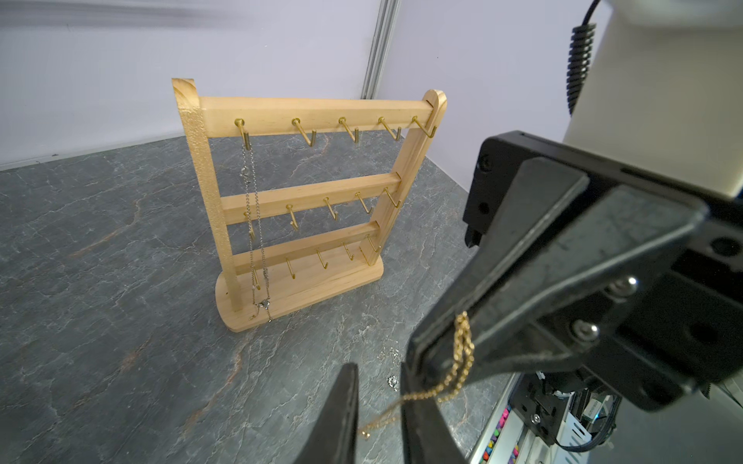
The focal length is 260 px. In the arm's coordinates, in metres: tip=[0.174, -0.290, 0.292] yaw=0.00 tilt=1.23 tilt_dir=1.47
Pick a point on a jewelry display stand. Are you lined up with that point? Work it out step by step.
Jewelry display stand: pixel (213, 118)
Spot straight below the gripper: (375, 376)
Error right in the picture ≈ -0.111 m
Error up in the picture ≈ 0.143 m
Picture right, in the arm's axes = (cos(yaw), sin(yaw)) = (cos(0.00), sin(0.00)) = (1.000, 0.000)
Picture up, in the arm's axes = (-sin(yaw), cos(yaw)) = (0.000, 1.000)
Move = error right · picture right + error up · picture up = -0.111 · (1.000, 0.000) + 0.143 · (0.000, 1.000) = (-0.111, 0.143) m
Goal = tip + move = (0.174, -0.290) + (-0.111, 0.143) = (0.063, -0.147) m
Distance to move = √((-0.111)² + 0.143²) = 0.181 m
Lined up (within 0.02 m)? 0.181 ≥ 0.02, so no
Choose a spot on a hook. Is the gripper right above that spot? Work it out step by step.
Hook: pixel (295, 121)
Spot straight below the gripper: (375, 376)
Error right in the picture ≈ -0.062 m
Error up in the picture ≈ 0.169 m
Picture right, in the arm's axes = (cos(yaw), sin(yaw)) = (cos(0.00), sin(0.00)) = (1.000, 0.000)
Picture up, in the arm's axes = (-sin(yaw), cos(yaw)) = (0.000, 1.000)
Move = error right · picture right + error up · picture up = -0.062 · (1.000, 0.000) + 0.169 · (0.000, 1.000) = (-0.062, 0.169) m
Goal = tip + move = (0.174, -0.290) + (-0.062, 0.169) = (0.112, -0.121) m
Distance to move = √((-0.062)² + 0.169²) = 0.180 m
Lined up (within 0.02 m)? 0.180 ≥ 0.02, so no
